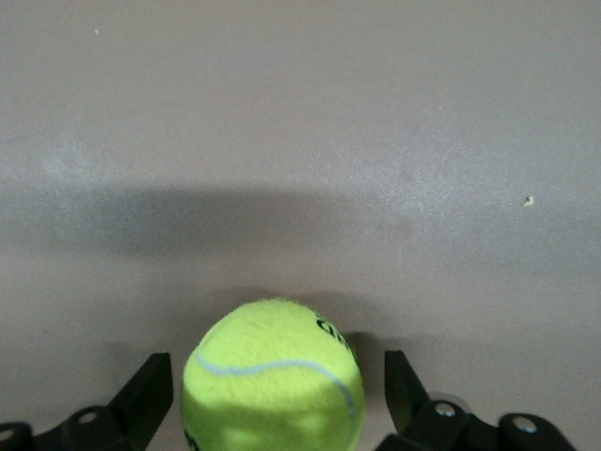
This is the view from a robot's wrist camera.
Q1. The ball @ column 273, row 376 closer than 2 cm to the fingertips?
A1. no

